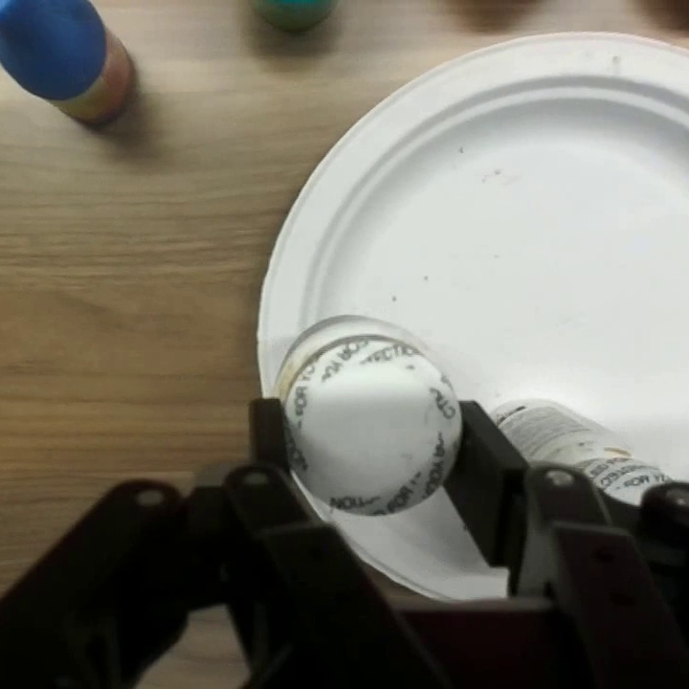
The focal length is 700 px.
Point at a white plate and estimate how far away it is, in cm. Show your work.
Location: (574, 209)
Endpoints: (543, 396), (632, 38)
Apparent size = √((632 - 543)² + (396 - 38)²) = 369 px
Physical size ≈ 13.3 cm
Depth = focal length · physical size / apparent size = 700 · 13.3 / 369 = 25.2 cm
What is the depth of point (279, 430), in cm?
14.8
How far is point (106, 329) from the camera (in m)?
0.289
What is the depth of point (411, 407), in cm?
15.4
